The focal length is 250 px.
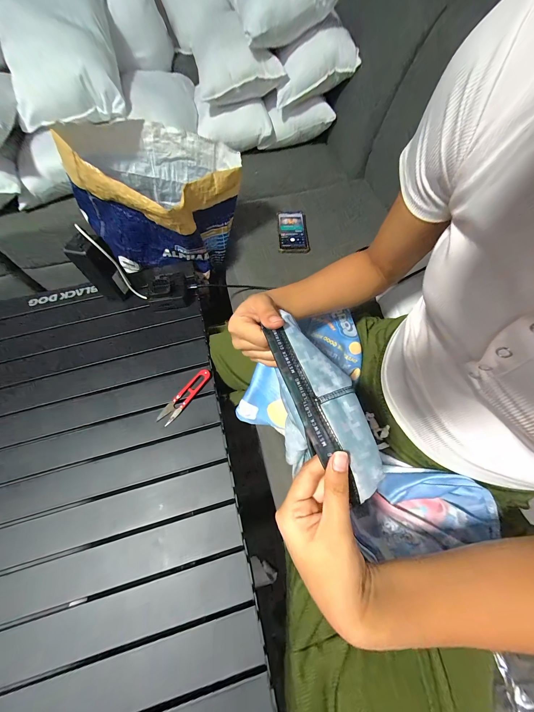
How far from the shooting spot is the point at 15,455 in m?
0.413

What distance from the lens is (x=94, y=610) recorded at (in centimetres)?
32.0

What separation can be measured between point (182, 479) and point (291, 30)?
3.843 feet

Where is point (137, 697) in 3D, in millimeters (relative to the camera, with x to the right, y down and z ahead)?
(-147, 389, 287)

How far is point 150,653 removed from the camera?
11.87 inches

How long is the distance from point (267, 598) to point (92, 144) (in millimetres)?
1085

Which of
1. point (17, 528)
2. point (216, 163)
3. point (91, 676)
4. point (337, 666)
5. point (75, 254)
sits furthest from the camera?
point (216, 163)

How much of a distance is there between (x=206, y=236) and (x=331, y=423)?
0.577 metres

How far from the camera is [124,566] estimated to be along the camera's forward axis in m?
0.341

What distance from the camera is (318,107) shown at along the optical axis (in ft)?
2.749

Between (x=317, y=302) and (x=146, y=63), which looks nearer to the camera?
(x=317, y=302)

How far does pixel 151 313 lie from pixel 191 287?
0.103 meters

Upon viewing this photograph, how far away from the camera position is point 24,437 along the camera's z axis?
42.4 cm

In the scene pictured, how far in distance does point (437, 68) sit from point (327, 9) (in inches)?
13.67

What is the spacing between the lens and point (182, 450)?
413 mm

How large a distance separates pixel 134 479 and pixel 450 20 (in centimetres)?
113.4

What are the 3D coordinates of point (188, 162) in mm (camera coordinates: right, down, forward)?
(-187, -460, 600)

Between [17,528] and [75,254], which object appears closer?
[17,528]

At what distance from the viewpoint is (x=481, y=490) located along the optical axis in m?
0.298

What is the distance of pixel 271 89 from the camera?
82.7 centimetres

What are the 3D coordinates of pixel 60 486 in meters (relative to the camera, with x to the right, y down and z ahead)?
(-0.321, 0.203, 0.393)

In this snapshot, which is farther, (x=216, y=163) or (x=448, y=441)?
(x=216, y=163)

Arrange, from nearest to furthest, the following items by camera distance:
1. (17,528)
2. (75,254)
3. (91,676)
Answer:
(91,676)
(17,528)
(75,254)
